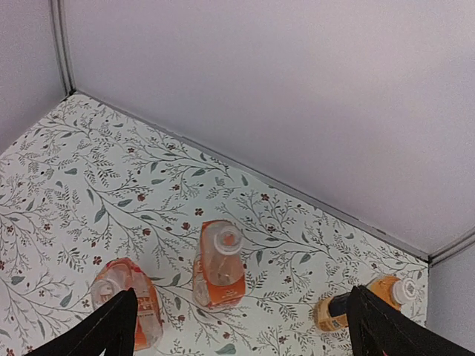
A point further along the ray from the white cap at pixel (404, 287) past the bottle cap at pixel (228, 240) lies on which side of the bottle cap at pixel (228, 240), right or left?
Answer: Left
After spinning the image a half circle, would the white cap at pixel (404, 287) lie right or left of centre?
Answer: Left
